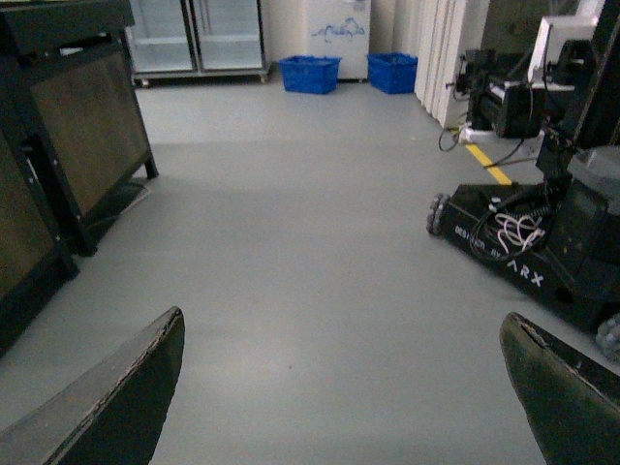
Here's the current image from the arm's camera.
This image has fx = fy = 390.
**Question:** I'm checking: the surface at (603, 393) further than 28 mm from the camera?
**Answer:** yes

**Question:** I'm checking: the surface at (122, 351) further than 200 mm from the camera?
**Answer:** no

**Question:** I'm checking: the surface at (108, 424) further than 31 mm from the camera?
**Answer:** yes

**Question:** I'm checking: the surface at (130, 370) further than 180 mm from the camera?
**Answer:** no

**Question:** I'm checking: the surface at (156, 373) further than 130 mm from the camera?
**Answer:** no

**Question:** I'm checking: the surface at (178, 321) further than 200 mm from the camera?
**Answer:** no

